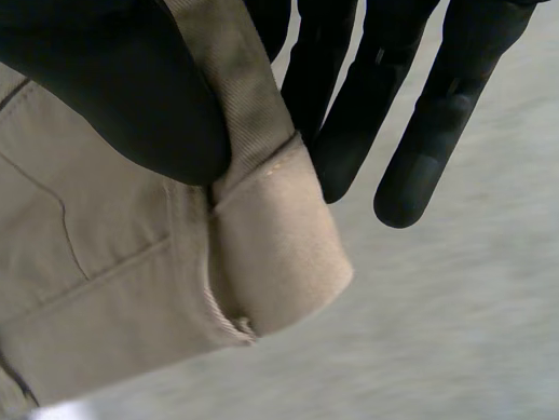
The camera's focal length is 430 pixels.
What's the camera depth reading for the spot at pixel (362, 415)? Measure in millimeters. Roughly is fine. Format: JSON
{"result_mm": 566}
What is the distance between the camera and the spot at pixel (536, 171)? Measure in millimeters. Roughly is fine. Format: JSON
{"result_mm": 587}
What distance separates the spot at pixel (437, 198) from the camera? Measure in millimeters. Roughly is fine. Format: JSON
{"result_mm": 578}
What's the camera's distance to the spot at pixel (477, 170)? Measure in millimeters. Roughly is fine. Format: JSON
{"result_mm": 583}
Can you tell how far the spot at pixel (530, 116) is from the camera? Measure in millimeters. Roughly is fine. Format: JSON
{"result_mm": 588}
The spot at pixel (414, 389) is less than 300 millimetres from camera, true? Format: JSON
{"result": false}
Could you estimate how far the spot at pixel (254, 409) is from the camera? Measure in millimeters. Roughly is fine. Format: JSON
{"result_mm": 559}
